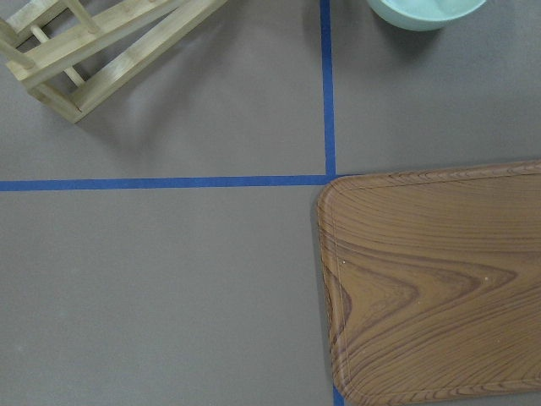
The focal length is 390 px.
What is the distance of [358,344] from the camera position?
0.365m

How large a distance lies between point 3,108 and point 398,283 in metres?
0.427

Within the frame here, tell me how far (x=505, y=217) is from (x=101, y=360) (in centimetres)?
41.0

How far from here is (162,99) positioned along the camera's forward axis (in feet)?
1.306

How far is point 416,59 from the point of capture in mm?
403

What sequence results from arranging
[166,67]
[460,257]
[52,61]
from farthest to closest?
[166,67]
[460,257]
[52,61]

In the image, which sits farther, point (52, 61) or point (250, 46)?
point (250, 46)

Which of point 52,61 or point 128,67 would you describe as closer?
point 52,61

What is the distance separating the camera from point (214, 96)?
0.399 meters

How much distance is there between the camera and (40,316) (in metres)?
0.378

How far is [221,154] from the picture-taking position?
39.4 cm

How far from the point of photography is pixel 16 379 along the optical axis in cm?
37.3

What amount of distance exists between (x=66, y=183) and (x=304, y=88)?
25.6cm

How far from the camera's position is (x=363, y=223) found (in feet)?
1.232

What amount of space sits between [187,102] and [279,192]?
0.428ft

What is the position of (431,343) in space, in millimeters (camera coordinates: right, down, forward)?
(150, 129, 366)

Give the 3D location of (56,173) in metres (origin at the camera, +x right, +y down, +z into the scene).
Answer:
(-0.214, -0.031, 0.391)

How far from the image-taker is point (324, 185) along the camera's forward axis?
39.1cm

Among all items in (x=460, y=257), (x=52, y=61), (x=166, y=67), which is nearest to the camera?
(x=52, y=61)

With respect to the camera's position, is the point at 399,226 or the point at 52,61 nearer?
the point at 52,61

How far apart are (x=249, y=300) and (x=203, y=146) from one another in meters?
0.159

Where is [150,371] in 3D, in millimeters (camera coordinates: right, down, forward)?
(-114, 158, 374)

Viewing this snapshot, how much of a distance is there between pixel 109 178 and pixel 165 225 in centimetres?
7.3
